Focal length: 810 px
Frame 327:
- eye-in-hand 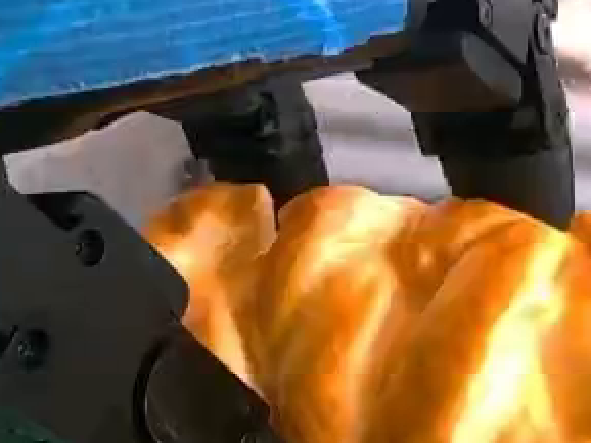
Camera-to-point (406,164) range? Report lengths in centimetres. 91
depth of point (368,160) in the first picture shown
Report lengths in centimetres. 92
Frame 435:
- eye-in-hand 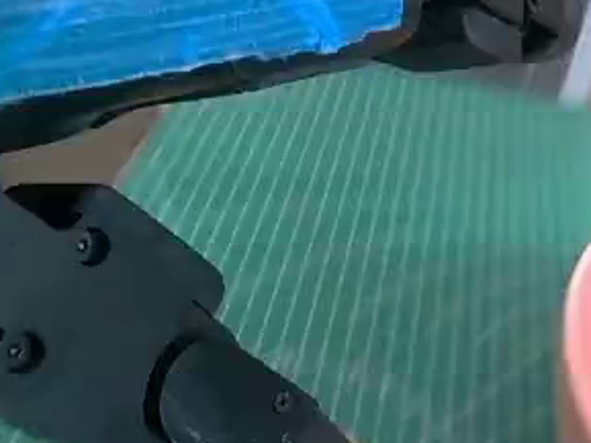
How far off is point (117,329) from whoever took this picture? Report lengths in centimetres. 9
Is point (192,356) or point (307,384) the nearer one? point (192,356)
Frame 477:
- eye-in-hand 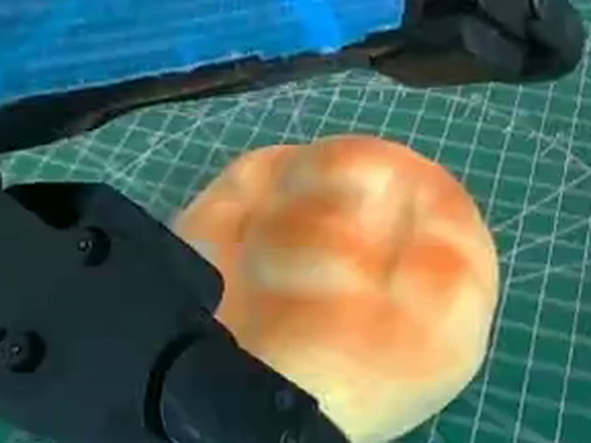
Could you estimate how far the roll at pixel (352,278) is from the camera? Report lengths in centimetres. 17
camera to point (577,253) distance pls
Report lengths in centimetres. 21
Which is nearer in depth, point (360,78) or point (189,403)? point (189,403)
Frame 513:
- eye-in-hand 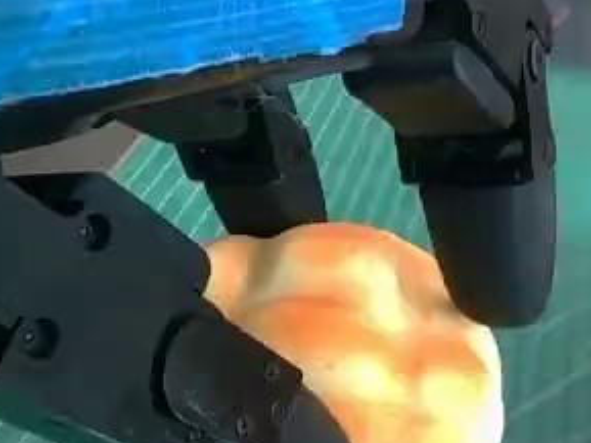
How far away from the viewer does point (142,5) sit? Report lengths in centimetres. 6
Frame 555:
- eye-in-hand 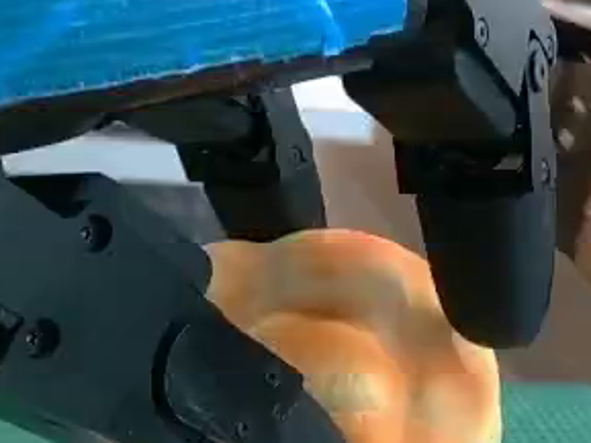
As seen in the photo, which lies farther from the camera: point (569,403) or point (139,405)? point (569,403)
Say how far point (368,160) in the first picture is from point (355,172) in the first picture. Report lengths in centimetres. 2
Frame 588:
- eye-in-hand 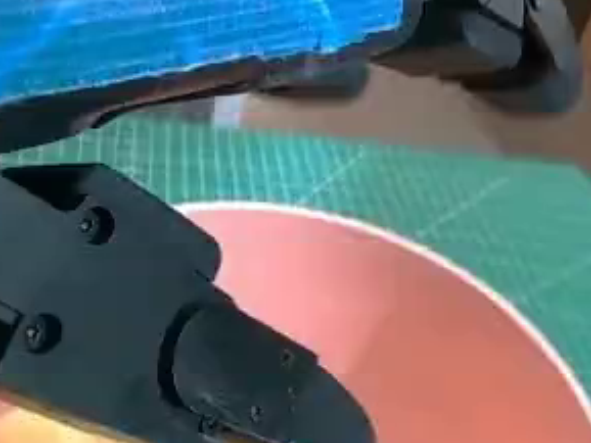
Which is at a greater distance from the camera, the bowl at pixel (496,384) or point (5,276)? bowl at pixel (496,384)
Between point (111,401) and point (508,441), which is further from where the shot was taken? point (508,441)
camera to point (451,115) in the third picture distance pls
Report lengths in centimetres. 25
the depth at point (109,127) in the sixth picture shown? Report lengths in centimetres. 49
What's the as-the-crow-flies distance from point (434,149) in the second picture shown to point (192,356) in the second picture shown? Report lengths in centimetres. 39
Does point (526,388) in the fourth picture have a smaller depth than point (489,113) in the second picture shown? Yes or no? yes
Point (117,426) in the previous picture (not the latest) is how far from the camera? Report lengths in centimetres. 10
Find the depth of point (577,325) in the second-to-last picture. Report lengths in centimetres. 216
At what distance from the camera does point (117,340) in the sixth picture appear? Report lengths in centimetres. 9
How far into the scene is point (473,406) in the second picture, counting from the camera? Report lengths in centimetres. 34
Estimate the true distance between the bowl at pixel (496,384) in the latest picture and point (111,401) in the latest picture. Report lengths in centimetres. 22
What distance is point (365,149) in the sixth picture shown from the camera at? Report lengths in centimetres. 53
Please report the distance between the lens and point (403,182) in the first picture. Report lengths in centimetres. 92
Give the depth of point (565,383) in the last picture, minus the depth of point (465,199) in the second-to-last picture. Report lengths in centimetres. 12
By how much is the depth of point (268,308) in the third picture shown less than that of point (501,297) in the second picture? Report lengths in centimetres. 22
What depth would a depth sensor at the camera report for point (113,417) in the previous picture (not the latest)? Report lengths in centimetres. 10
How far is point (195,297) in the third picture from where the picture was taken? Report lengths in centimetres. 10
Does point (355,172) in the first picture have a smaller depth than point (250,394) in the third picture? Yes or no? no
